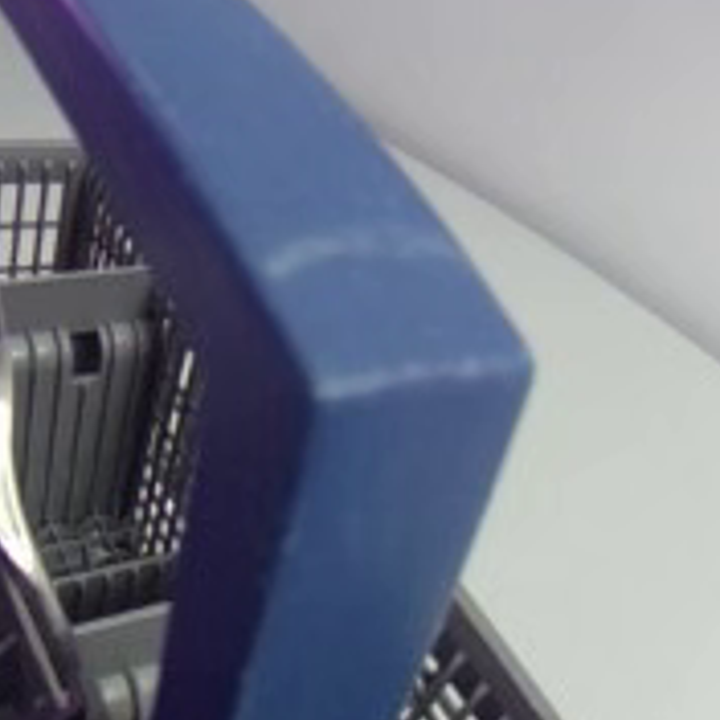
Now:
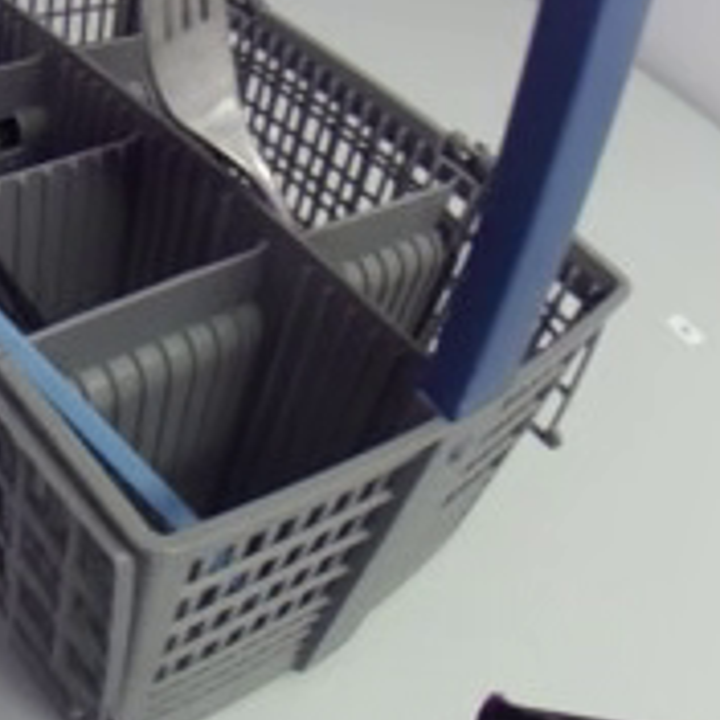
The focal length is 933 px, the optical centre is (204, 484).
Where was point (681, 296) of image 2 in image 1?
out of view
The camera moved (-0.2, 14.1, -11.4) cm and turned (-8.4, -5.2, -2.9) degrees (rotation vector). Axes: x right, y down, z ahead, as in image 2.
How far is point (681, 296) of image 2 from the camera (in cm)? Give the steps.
In image 1: out of view, so can't triangulate
Estimated depth ≈ 42.4 cm
